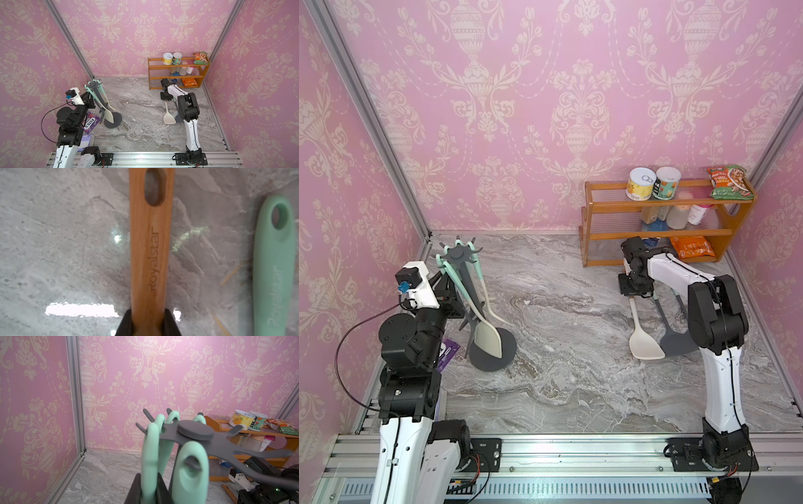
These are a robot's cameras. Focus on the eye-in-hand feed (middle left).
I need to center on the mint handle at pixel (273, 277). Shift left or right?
right

